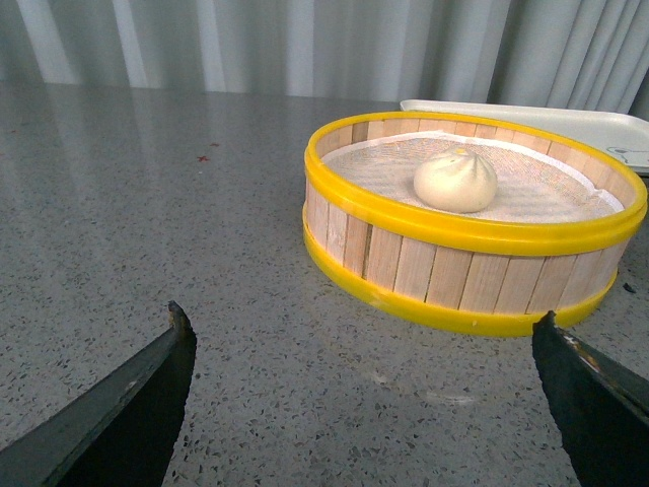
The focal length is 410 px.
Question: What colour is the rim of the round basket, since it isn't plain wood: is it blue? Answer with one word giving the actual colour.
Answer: Yellow

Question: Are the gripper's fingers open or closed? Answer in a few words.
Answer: Open, with fingers apart

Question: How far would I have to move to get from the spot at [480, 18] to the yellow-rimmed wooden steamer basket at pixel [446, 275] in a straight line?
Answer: That's roughly 60.0 centimeters.

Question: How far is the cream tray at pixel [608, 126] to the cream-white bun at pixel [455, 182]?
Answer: Close to 55.3 centimeters.

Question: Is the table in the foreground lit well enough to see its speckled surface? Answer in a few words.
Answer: Yes, it's clearly lit

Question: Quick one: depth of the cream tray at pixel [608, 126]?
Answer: The cream tray at pixel [608, 126] sits about 64.8 centimeters away.

